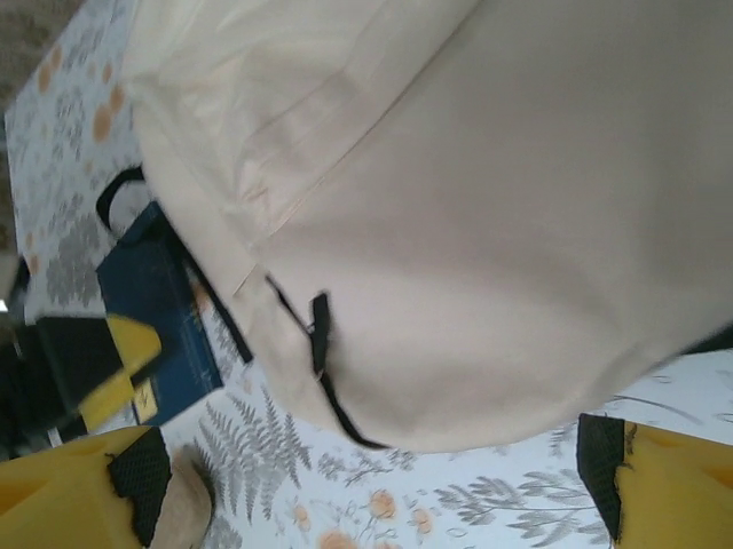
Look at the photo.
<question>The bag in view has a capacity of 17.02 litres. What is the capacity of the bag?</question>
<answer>The capacity of the bag is 17.02 litres.</answer>
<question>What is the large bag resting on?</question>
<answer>A surface with a plant pattern</answer>
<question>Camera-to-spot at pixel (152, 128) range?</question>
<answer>33.6 centimetres</answer>
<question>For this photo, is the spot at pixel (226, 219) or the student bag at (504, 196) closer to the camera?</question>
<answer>the student bag at (504, 196)</answer>
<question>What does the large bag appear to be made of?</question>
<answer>Fabric</answer>
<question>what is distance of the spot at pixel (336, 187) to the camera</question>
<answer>23.9 centimetres</answer>
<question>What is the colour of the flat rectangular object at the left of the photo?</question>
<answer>Dark blue</answer>
